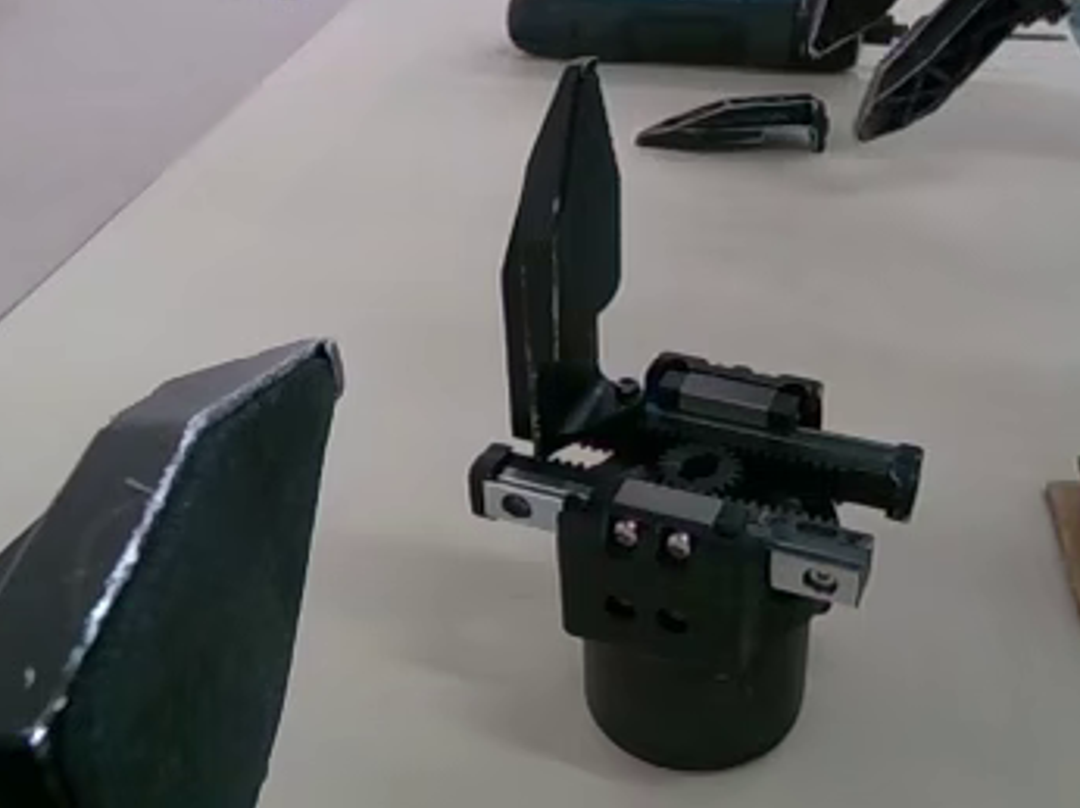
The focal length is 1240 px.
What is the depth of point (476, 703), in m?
0.265
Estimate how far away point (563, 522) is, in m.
0.220
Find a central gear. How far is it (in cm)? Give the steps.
Position in the image: (697, 466)
Edge pixels: (659, 461), (739, 476)
Size in the image = sqrt((739 - 659)^2 + (476 - 461)^2) = 81 px
Real size: about 1.6 cm
Depth = focal length * real size / size in the image = 1240 * 1.6 / 81 = 24.5 cm
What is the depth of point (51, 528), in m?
0.069
